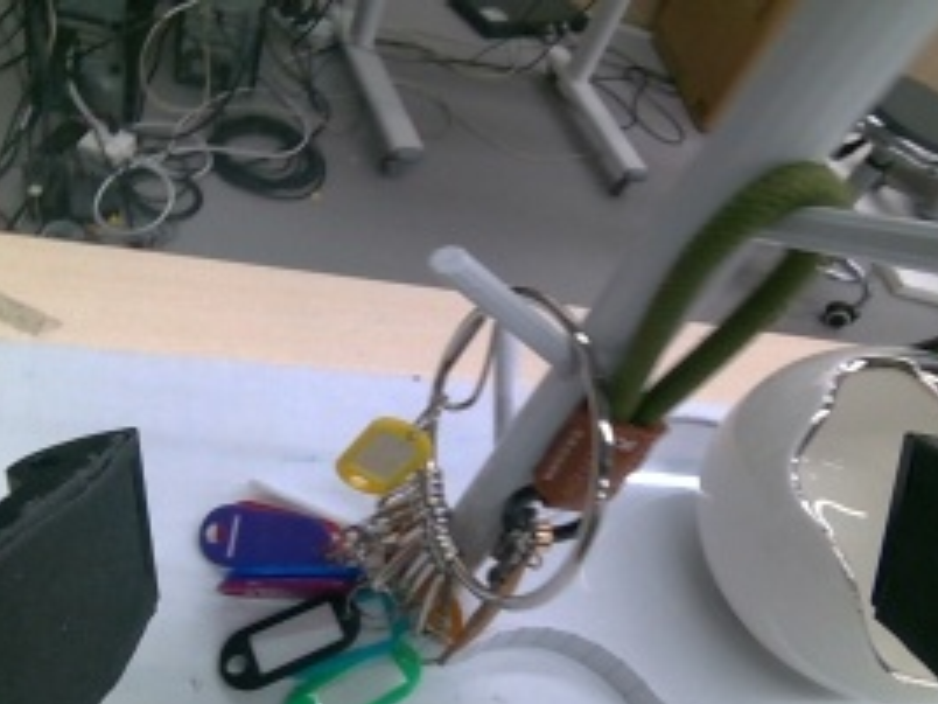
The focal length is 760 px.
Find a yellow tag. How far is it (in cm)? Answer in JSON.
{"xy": [390, 453], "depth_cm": 23.5}
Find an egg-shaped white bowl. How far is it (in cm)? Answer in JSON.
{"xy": [796, 429], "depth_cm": 26.0}
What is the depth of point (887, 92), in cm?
144.9
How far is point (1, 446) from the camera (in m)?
0.267
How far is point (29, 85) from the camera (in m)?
1.232
